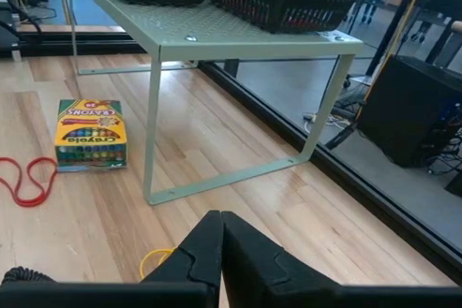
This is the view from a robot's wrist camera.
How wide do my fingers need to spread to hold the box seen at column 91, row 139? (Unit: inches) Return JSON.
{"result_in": 3}

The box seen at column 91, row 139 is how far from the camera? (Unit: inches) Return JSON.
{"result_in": 13}

